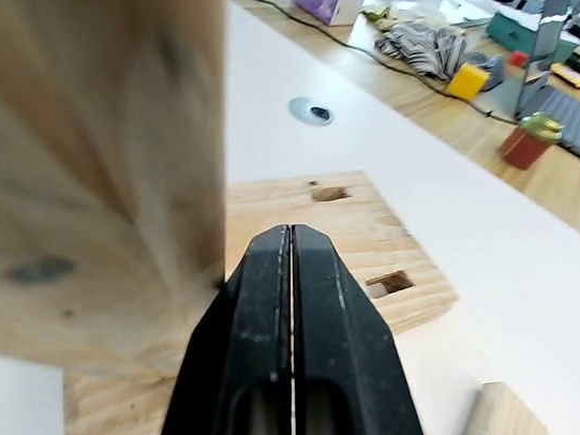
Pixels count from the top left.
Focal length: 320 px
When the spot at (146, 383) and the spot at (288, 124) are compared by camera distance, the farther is the spot at (288, 124).
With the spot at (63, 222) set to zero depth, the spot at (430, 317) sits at 18.1cm.
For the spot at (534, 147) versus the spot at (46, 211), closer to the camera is the spot at (46, 211).
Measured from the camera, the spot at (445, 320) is 25.5cm away.
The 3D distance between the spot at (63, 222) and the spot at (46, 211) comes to 0.4cm.
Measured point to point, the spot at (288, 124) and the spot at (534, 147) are 35.2cm apart.
